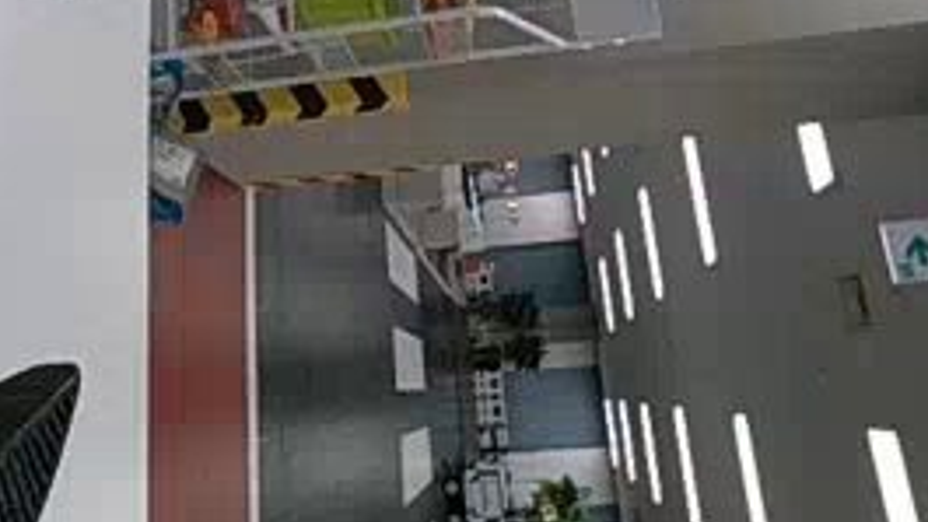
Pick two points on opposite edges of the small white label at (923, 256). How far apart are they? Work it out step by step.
True size ≈ 22.6 cm
Edges: (919, 218), (926, 281)
Size in pixels = √((926 - 919)² + (281 - 218)²) = 63 px
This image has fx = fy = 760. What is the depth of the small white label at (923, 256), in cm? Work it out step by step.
Distance = focal length × true size / size in pixels = 760 × 22.6 / 63 = 272.6 cm
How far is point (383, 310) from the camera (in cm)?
591.8
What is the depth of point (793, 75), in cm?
233.6
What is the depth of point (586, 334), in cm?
901.3
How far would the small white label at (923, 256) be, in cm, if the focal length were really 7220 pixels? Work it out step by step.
Distance = focal length × true size / size in pixels = 7220 × 22.6 / 63 = 2590.0 cm
